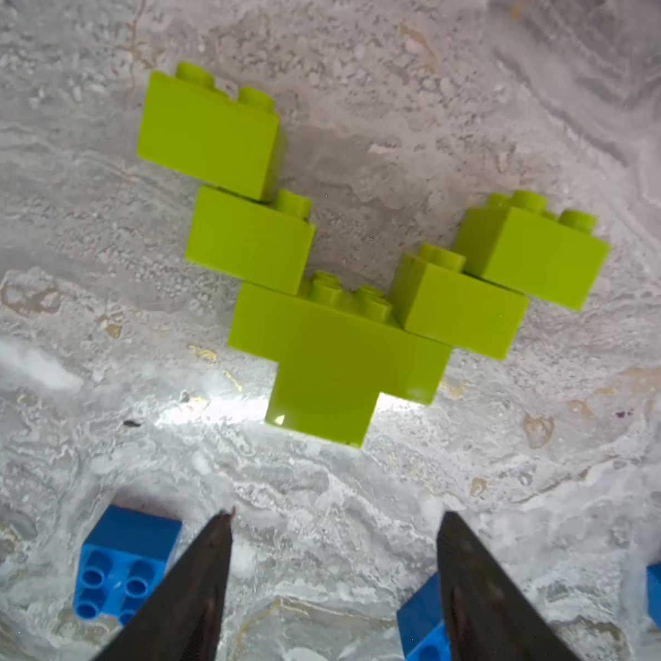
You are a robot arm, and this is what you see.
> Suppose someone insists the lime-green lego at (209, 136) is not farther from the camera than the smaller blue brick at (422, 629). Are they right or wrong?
Right
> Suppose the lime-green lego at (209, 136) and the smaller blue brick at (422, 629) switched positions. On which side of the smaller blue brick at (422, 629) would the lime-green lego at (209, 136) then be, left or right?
Right
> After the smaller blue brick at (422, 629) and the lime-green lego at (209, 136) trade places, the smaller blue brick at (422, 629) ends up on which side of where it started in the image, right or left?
Left
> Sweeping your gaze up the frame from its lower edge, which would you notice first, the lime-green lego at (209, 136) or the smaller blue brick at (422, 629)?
The smaller blue brick
